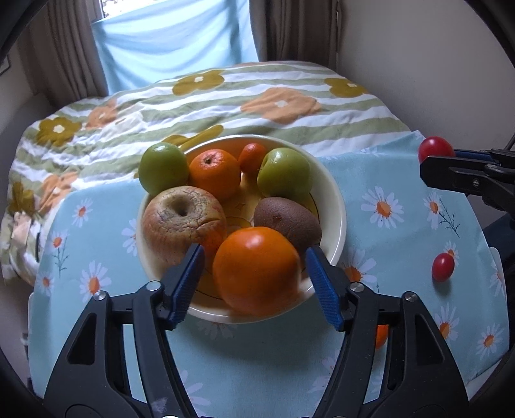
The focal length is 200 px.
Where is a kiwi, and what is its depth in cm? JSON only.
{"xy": [286, 222], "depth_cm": 15.2}
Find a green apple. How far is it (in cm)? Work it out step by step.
Location: (285, 177)
Endpoints: (259, 170), (311, 176)
Size in pixels = √((311 - 259)² + (176 - 170)²) = 52 px
Physical size ≈ 5.0 cm
Distance from the camera = focal length × physical size / size in pixels = 200 × 5.0 / 52 = 19.2 cm
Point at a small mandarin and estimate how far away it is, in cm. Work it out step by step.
Location: (252, 157)
Endpoints: (244, 173), (258, 142)
Size in pixels = √((258 - 244)² + (173 - 142)²) = 34 px
Physical size ≈ 3.8 cm
Distance from the camera = focal length × physical size / size in pixels = 200 × 3.8 / 34 = 22.4 cm
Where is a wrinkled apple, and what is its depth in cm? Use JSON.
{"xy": [180, 222], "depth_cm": 13.1}
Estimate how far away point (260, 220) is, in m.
0.163
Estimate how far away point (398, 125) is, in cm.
53.8
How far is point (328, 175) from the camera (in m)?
0.190
